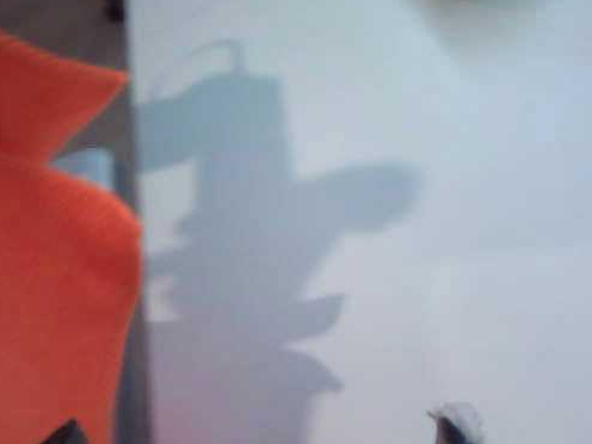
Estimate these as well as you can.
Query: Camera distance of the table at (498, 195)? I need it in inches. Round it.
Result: 11
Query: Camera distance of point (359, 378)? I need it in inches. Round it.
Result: 9
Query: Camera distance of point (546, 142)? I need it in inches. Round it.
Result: 11
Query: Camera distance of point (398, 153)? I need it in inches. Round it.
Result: 12
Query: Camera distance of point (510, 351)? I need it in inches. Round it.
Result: 9
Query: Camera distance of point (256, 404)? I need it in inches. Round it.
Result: 10
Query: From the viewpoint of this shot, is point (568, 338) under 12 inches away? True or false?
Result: true
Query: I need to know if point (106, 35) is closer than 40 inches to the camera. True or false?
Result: false
